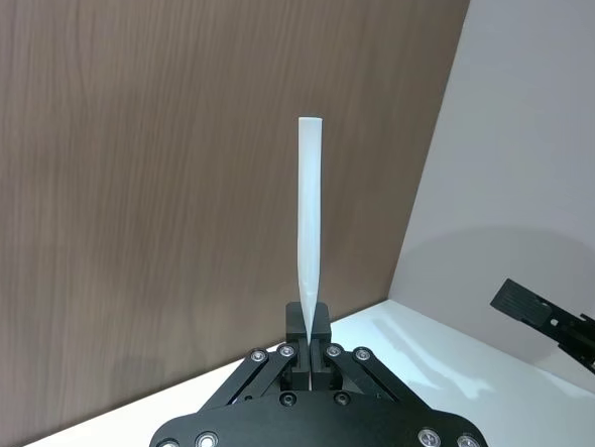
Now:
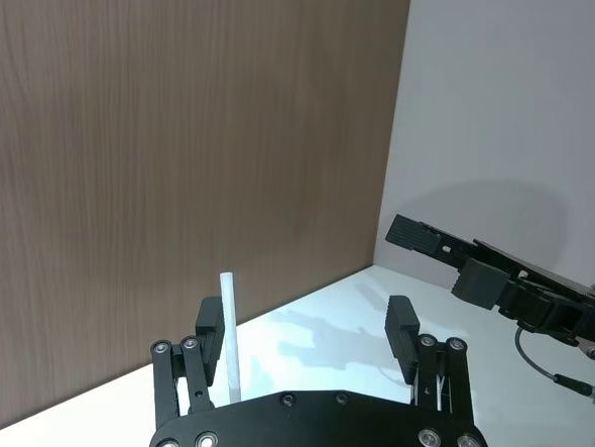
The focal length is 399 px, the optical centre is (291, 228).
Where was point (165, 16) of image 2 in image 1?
[236, 21]
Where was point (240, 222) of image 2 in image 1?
[273, 244]
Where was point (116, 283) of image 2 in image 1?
[143, 299]
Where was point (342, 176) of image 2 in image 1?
[374, 205]
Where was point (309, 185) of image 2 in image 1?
[342, 212]
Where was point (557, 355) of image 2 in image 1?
[586, 420]
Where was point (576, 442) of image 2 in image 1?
out of view
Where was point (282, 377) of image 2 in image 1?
hidden
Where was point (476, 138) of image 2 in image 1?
[513, 183]
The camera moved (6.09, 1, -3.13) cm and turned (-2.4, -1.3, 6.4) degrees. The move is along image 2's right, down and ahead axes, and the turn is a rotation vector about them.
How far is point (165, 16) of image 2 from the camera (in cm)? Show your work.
Same point in image 1: (236, 21)
Lens distortion: small
Without the rotation = (236, 21) rotated by (2.4, 1.3, -6.4) degrees = (220, 7)
Parallax in x = 220 - 165 = 55 px
Pixels from centre = 220 - 291 = -71 px
Depth = (focal length * move right - pixels from centre * move ahead) / parallax = (399 * 6.09 - (-71) * (-3.13)) / 55 = (2429.91 - 222.23) / 55 = 2207.68 / 55 = 40.1 cm
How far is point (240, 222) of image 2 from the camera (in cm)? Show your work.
Same point in image 1: (273, 244)
Lens distortion: small
Without the rotation = (273, 244) rotated by (2.4, 1.3, -6.4) degrees = (283, 229)
Parallax in x = 283 - 240 = 43 px
Pixels from centre = 283 - 291 = -8 px
Depth = (focal length * move right - pixels from centre * move ahead) / parallax = (399 * 6.09 - (-8) * (-3.13)) / 43 = (2429.91 - 25.04) / 43 = 2404.87 / 43 = 55.9 cm
